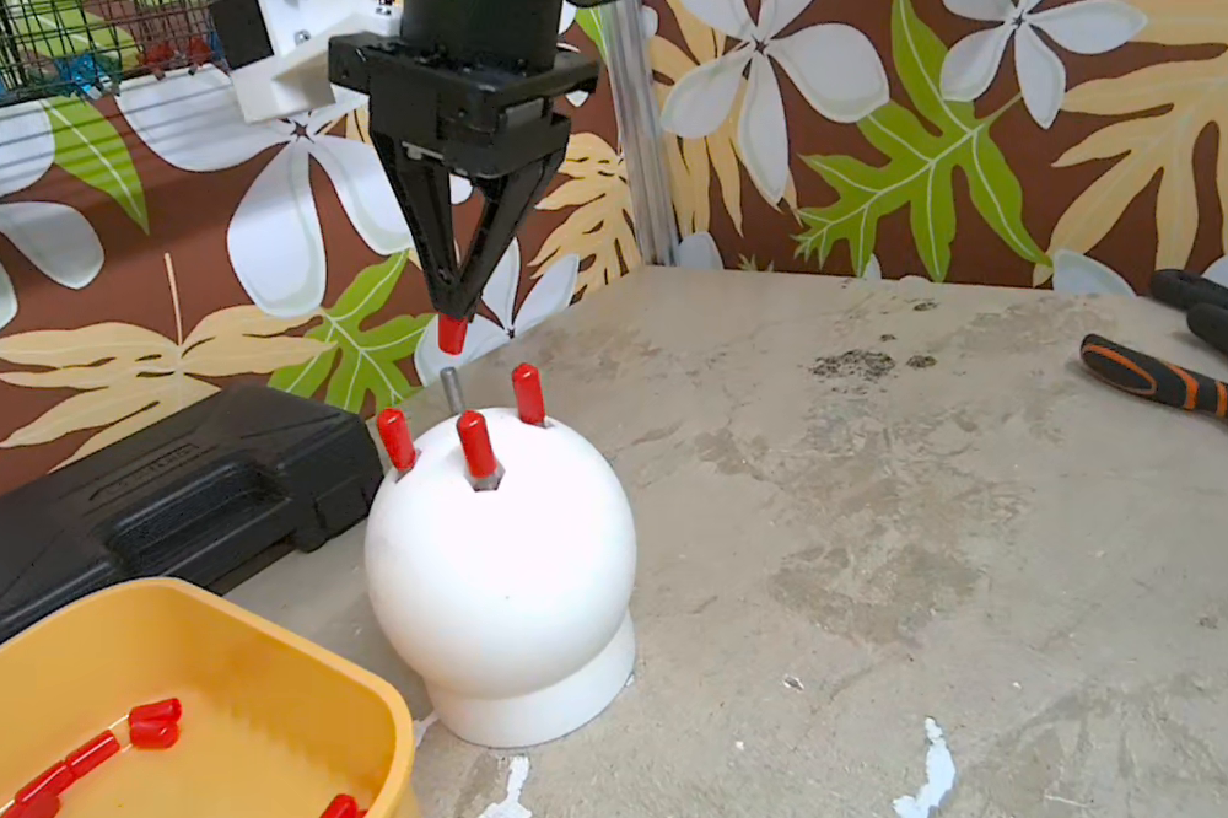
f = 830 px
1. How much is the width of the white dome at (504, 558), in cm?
About 11.0 cm.
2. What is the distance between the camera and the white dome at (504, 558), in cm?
About 30.8 cm.
